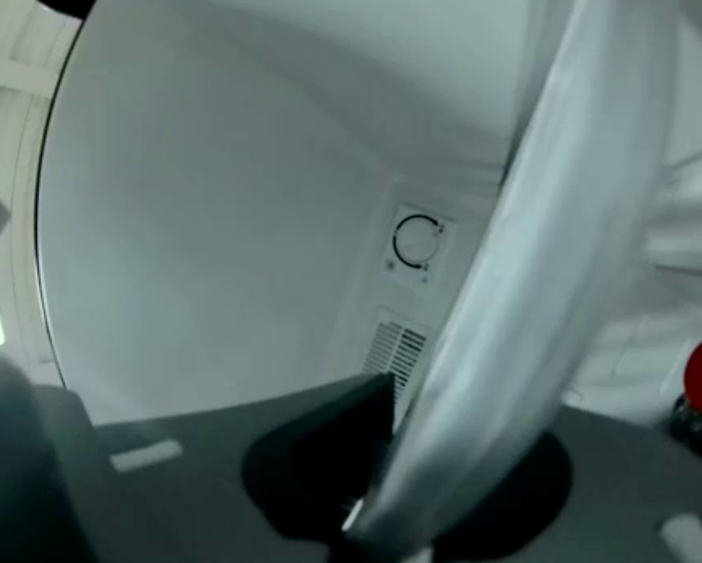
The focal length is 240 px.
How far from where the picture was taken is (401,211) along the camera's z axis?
0.18 meters

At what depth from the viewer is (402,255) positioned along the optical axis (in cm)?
19.1

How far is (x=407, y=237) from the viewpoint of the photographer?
0.612ft

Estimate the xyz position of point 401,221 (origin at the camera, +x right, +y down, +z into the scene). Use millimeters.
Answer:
(38, -47, 185)

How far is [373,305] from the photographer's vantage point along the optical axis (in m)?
0.21

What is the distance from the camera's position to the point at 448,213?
0.17 metres

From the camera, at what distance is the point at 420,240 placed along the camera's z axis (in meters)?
0.18

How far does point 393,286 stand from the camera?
20.0cm

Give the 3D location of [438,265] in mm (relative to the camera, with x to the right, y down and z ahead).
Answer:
(67, -12, 179)

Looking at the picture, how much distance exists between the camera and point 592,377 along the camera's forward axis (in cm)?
12.3

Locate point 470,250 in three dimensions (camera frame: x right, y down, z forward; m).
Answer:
(0.088, -0.022, 0.164)

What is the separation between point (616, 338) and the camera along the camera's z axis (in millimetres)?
107

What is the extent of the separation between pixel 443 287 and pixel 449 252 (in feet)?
0.09

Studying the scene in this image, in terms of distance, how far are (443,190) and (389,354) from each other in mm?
145
